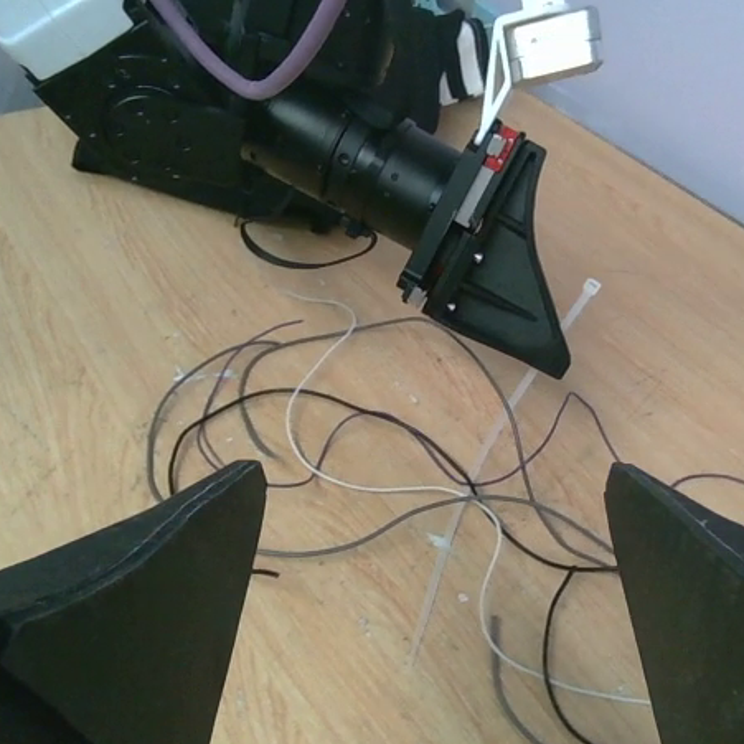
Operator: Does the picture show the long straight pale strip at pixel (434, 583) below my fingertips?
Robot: yes
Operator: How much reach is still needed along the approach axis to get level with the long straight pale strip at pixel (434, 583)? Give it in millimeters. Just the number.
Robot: 69
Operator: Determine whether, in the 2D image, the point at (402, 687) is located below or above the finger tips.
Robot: below
